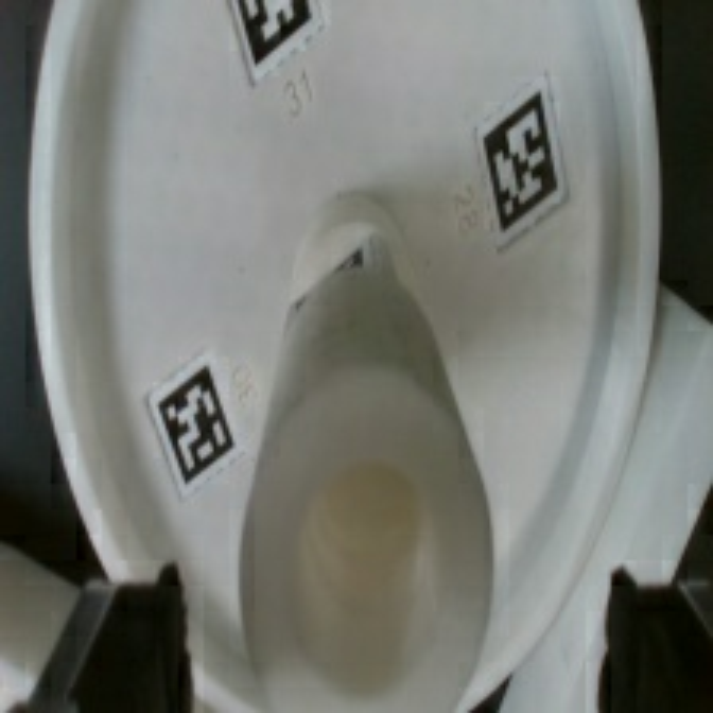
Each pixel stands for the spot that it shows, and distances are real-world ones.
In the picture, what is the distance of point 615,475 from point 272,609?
14.2 cm

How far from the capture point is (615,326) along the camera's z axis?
17.9 cm

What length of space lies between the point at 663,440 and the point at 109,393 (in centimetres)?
18.9

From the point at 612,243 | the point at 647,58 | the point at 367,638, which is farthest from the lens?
the point at 612,243

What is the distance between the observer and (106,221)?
0.545ft

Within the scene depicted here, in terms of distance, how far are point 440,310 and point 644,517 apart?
0.264 feet

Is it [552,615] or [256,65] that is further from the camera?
[552,615]

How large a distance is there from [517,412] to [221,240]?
0.367ft

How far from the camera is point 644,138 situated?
0.158 meters

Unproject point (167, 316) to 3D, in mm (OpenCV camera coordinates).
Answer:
(-67, -7, 174)

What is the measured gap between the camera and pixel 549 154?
0.169 meters

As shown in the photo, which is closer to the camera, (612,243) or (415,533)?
(415,533)

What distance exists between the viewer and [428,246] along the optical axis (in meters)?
0.174

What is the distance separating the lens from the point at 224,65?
15.9cm

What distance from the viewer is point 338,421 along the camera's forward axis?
0.078 meters

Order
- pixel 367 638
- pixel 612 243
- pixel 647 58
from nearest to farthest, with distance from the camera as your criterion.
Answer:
pixel 367 638 → pixel 647 58 → pixel 612 243

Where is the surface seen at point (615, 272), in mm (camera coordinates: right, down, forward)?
(88, -15, 176)

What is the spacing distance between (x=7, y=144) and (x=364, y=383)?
149mm

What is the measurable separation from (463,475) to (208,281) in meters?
0.116

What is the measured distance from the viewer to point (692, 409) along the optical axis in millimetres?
167

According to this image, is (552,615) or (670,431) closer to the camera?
(670,431)

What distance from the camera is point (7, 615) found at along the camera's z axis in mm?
175

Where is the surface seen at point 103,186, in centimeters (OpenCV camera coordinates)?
(-8.4, -3.0, 16.4)
